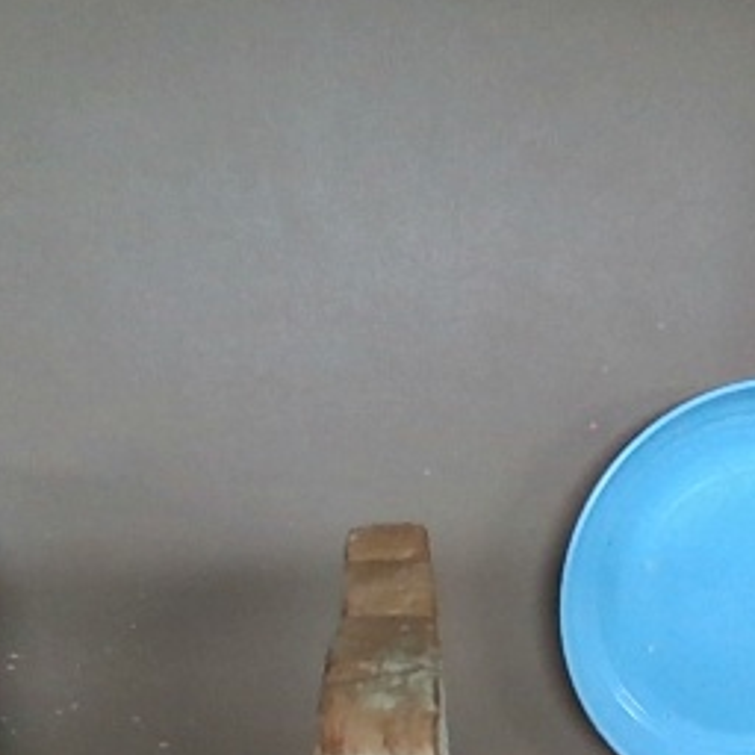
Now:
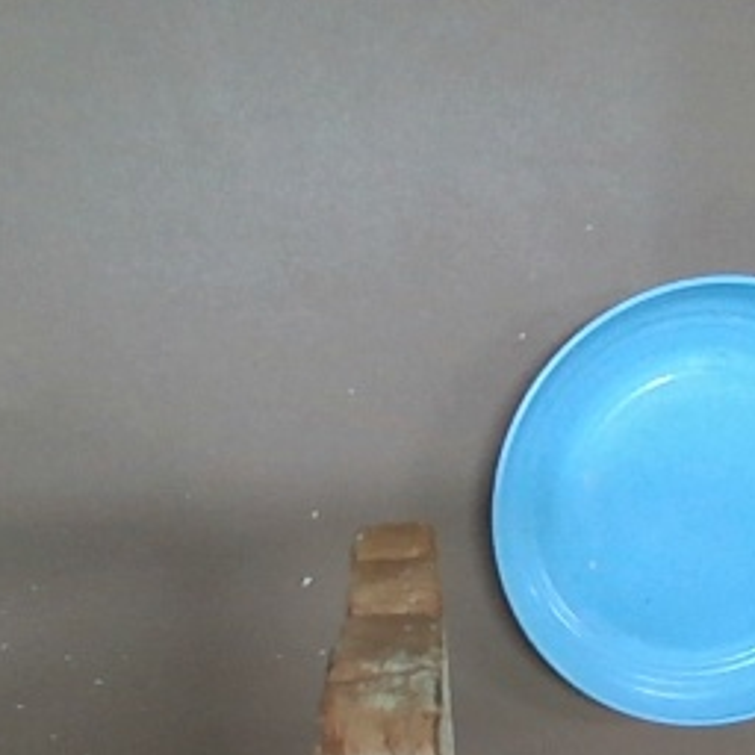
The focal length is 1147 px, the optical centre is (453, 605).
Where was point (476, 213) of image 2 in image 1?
[554, 308]
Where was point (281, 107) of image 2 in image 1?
[376, 201]
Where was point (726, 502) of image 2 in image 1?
out of view
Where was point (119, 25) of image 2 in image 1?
[227, 119]
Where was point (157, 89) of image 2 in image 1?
[260, 180]
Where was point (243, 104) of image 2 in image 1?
[339, 197]
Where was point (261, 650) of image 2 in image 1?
hidden
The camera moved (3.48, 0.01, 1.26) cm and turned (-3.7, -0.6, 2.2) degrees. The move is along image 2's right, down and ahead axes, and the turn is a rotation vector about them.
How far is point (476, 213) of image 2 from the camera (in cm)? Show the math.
In image 1: (554, 308)
Lens distortion: small
With the camera's turn undone = (554, 308) rotated by (3.7, 0.6, -2.2) degrees = (555, 223)
Parallax in x = 555 - 476 = 79 px
Pixels from centre = 555 - 453 = 102 px
Depth = (focal length * move right - pixels from centre * move ahead) / parallax = (1147 * 3.48 - 102 * 1.26) / 79 = (3991.56 - 128.52) / 79 = 3863.04 / 79 = 48.9 cm
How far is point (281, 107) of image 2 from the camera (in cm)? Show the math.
In image 1: (376, 201)
Lens distortion: small
With the camera's turn undone = (376, 201) rotated by (3.7, 0.6, -2.2) degrees = (369, 119)
Parallax in x = 369 - 281 = 88 px
Pixels from centre = 369 - 453 = -84 px
Depth = (focal length * move right - pixels from centre * move ahead) / parallax = (1147 * 3.48 - (-84) * 1.26) / 88 = (3991.56 - (-105.84)) / 88 = 4097.4 / 88 = 46.6 cm
